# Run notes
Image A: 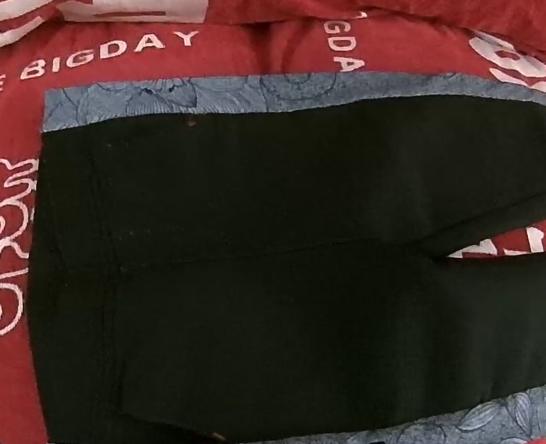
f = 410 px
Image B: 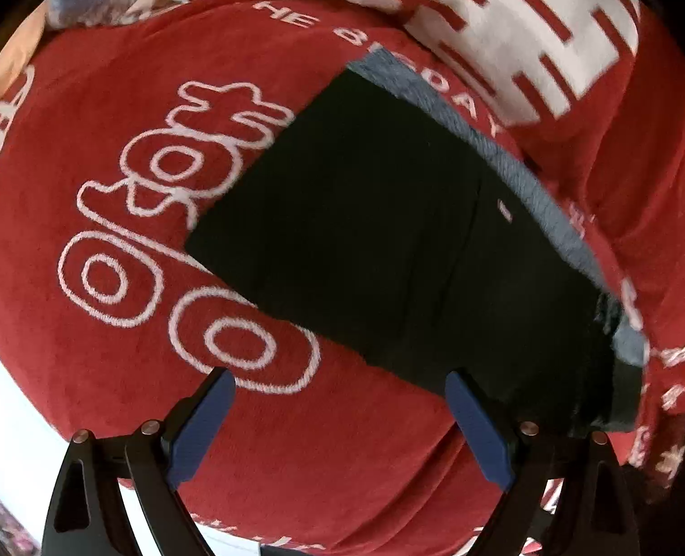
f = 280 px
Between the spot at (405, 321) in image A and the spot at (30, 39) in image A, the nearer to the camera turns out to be the spot at (405, 321) in image A.
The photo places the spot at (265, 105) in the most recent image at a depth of fourteen centimetres.
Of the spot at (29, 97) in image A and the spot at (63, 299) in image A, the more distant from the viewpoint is the spot at (29, 97) in image A.
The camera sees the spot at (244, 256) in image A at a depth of thirty-one centimetres.
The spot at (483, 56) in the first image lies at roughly forty-eight centimetres from the camera.
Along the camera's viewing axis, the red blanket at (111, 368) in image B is ten centimetres out.
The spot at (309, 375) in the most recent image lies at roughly thirteen centimetres from the camera.
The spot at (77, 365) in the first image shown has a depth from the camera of twenty-six centimetres.
